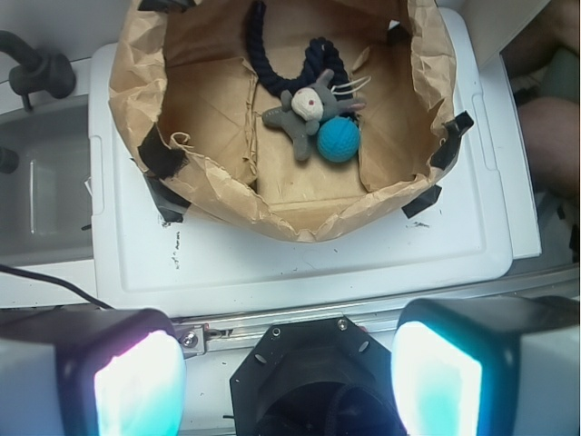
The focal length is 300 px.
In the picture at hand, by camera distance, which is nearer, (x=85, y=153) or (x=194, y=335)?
(x=194, y=335)

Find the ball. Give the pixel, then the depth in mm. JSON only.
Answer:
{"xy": [339, 140], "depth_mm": 264}

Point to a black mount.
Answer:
(318,381)

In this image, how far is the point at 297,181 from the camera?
0.29 metres

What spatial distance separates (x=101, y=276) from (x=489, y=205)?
396mm

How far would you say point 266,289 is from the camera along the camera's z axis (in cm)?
28.7

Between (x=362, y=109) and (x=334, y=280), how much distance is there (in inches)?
6.70

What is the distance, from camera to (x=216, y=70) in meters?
0.30

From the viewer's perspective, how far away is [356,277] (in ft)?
0.94

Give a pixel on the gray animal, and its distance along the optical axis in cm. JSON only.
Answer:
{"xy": [304, 112], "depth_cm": 25.7}

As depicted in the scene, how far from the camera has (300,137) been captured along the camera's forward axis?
0.900 feet

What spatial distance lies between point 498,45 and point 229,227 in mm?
317

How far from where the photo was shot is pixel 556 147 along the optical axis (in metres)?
0.32

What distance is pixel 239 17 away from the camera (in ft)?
0.92

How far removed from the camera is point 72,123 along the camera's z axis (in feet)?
1.12

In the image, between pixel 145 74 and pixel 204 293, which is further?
pixel 204 293

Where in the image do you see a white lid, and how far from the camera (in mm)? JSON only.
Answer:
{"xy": [363, 254], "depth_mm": 288}

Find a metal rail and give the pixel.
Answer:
[252,332]

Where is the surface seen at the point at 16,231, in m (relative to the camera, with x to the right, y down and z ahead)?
(-0.314, 0.010, 0.338)

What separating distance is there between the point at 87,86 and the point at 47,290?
0.23 m

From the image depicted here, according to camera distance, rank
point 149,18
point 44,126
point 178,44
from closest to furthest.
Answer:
point 149,18 < point 178,44 < point 44,126

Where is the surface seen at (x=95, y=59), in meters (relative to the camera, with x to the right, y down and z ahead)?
(-0.200, -0.181, 0.314)
